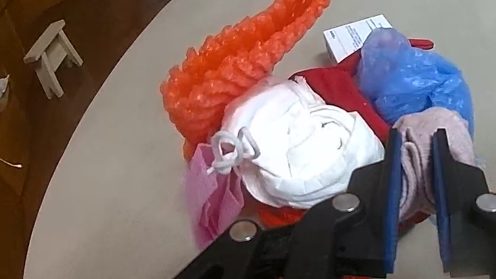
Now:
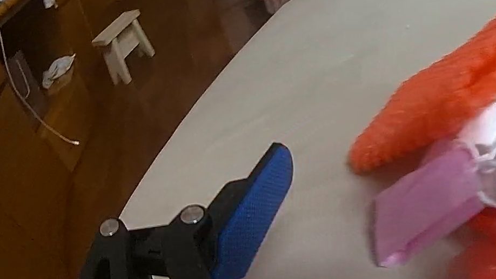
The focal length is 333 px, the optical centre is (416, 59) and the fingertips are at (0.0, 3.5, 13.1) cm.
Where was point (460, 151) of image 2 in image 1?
[201, 151]
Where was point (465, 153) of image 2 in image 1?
[206, 153]
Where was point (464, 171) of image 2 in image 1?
[202, 172]
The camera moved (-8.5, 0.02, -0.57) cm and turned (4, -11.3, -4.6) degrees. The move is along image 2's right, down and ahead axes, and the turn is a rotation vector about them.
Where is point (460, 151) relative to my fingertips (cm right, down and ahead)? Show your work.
Same point in image 1: (201, 151)
Lens distortion: too large to triangulate
Estimated depth ≈ 14.3 cm
Right of the camera = (x - centre x) · depth / focal length = (460 - 416) · 14.3 / 333 = 1.9 cm
Down from the camera = (y - centre y) · depth / focal length = (151 - 59) · 14.3 / 333 = 4.0 cm
From the fingertips = (right, down, depth) - fingertips = (1.9, 4.0, 14.3) - (0.0, 3.5, 13.1) = (1.9, 0.5, 1.2) cm
If I closed now, would that point be between the fingertips? maybe
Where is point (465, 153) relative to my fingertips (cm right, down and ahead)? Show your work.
Same point in image 1: (206, 153)
Lens distortion: too large to triangulate
Estimated depth ≈ 14.1 cm
Right of the camera = (x - centre x) · depth / focal length = (465 - 416) · 14.1 / 333 = 2.1 cm
Down from the camera = (y - centre y) · depth / focal length = (153 - 59) · 14.1 / 333 = 4.0 cm
From the fingertips = (right, down, depth) - fingertips = (2.1, 4.0, 14.1) - (0.0, 3.5, 13.1) = (2.1, 0.5, 1.0) cm
If I closed now, would that point be between the fingertips? maybe
